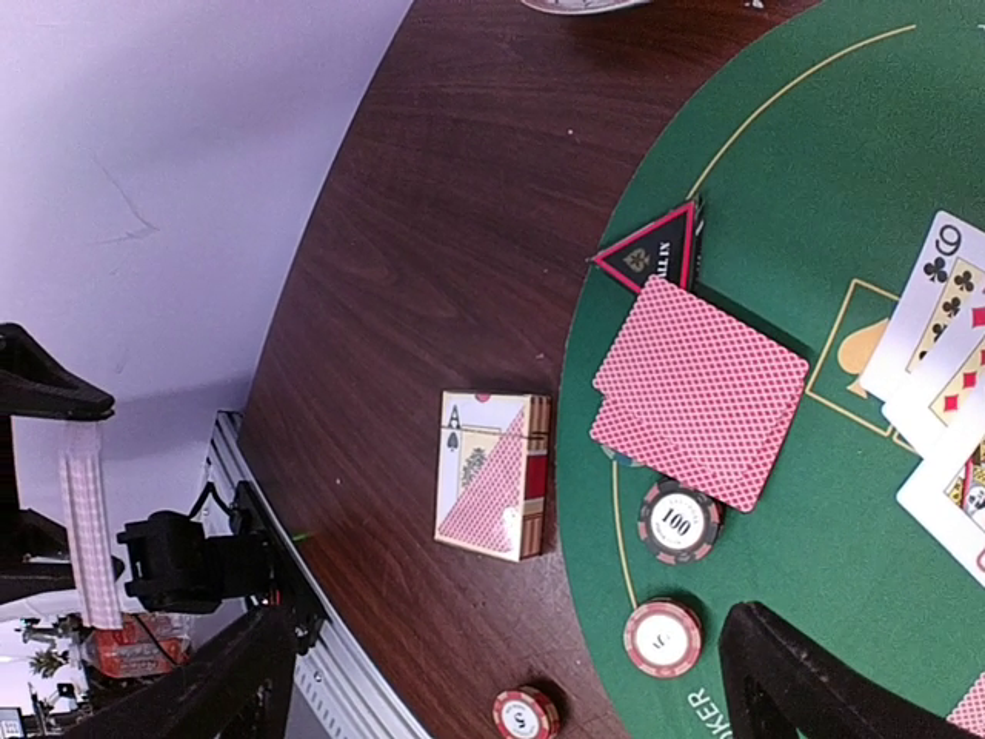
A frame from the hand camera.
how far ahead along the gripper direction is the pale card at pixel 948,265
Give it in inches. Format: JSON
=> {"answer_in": 4.0}
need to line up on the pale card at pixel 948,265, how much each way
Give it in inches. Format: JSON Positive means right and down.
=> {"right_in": 7.4, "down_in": -2.4}
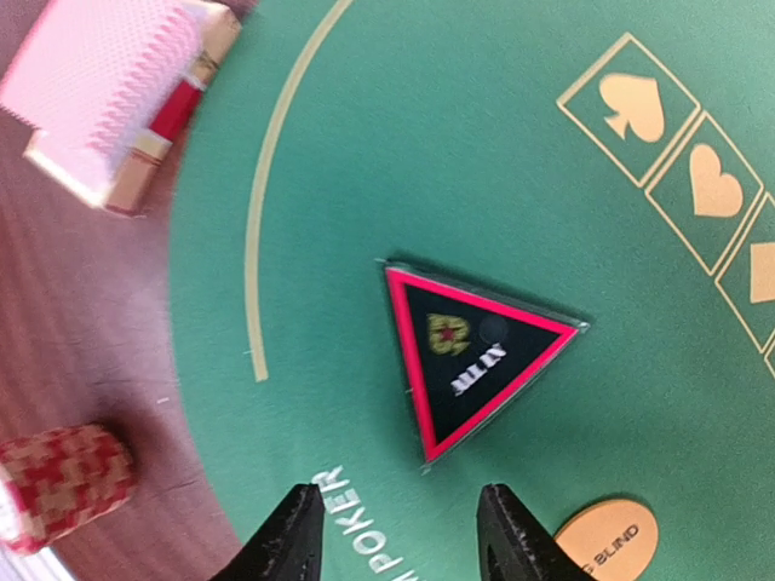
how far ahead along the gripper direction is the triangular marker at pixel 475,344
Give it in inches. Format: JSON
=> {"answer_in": 1.9}
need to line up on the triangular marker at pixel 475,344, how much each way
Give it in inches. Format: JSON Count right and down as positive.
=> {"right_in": 0.9, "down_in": -0.8}
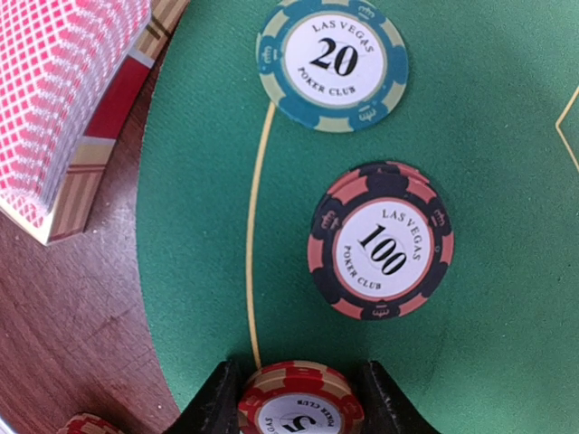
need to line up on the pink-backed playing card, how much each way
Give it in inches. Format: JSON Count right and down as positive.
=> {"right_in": -2.0, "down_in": -4.0}
